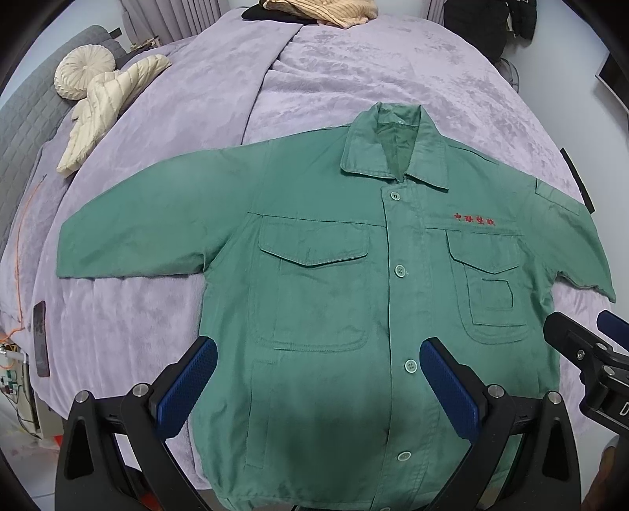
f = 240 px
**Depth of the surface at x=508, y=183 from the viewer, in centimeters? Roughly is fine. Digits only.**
32

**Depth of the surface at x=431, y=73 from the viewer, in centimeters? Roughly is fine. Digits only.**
45

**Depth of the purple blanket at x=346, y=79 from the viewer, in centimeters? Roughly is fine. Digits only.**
40

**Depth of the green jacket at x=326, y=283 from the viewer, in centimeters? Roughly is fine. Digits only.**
27

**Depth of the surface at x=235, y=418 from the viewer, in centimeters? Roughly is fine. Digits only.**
22

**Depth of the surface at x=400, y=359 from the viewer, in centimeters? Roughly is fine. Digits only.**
23

